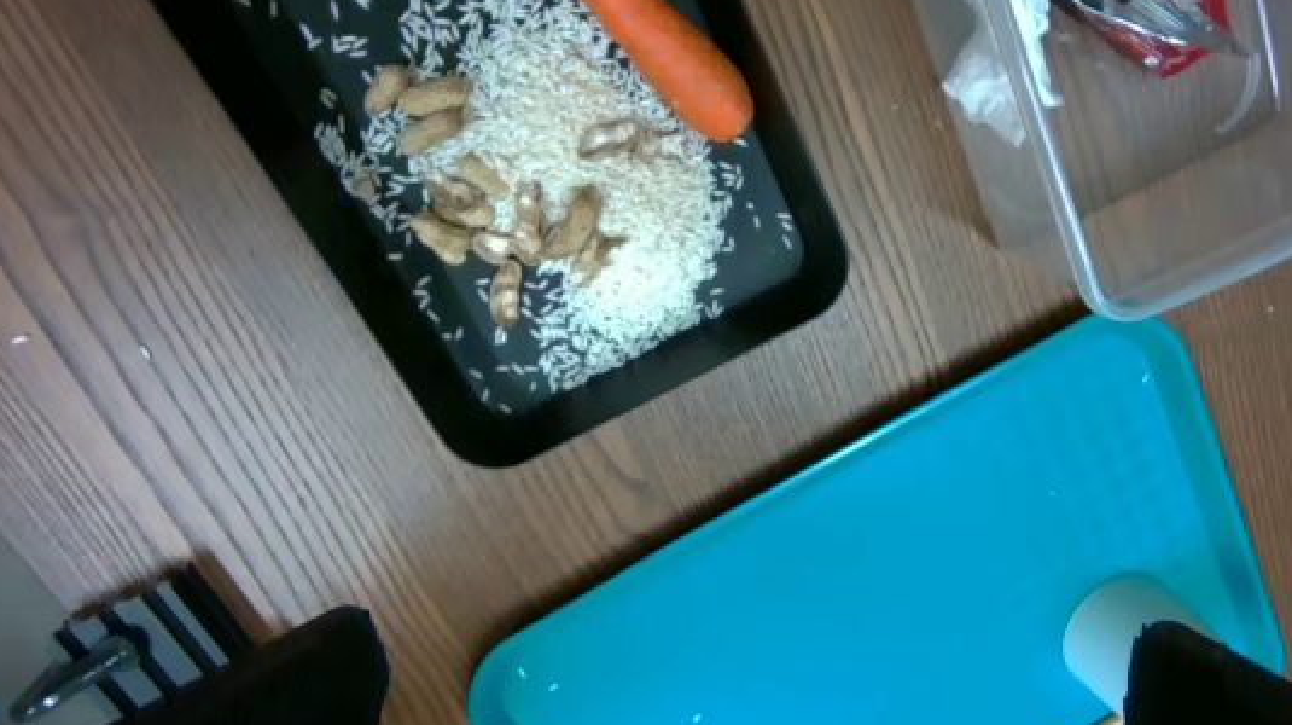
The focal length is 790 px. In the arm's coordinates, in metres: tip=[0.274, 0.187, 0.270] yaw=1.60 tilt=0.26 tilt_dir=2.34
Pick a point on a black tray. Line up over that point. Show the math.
Black tray: pixel (501, 421)
Going straight down, the gripper lands at: (639, 284)
Error right in the image ≈ -0.065 m
Error up in the image ≈ -0.062 m
Image right, in the arm's axes = (cos(yaw), sin(yaw)) = (cos(1.60), sin(1.60)) = (-0.029, 1.000)
Image up, in the arm's axes = (-sin(yaw), cos(yaw)) = (-1.000, -0.029)
Move = error right × image right + error up × image up = -0.065 × (-0.029, 1.000) + (-0.062) × (-1.000, -0.029) = (0.064, -0.063) m
New position = tip + move = (0.274, 0.187) + (0.064, -0.063) = (0.338, 0.124) m
Length of the move = √(0.064² + (-0.063)²) = 0.090 m
Lined up before the move (within 0.02 m)? 0.090 ≥ 0.02, so no
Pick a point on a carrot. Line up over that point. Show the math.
Carrot: pixel (689, 71)
Going straight down, the gripper lands at: (639, 284)
Error right in the image ≈ 0.022 m
Error up in the image ≈ 0.087 m
Image right, in the arm's axes = (cos(yaw), sin(yaw)) = (cos(1.60), sin(1.60)) = (-0.029, 1.000)
Image up, in the arm's axes = (-sin(yaw), cos(yaw)) = (-1.000, -0.029)
Move = error right × image right + error up × image up = 0.022 × (-0.029, 1.000) + 0.087 × (-1.000, -0.029) = (-0.088, 0.019) m
New position = tip + move = (0.274, 0.187) + (-0.088, 0.019) = (0.186, 0.206) m
Length of the move = √((-0.088)² + 0.019²) = 0.090 m
Lined up before the move (within 0.02 m)? 0.090 ≥ 0.02, so no
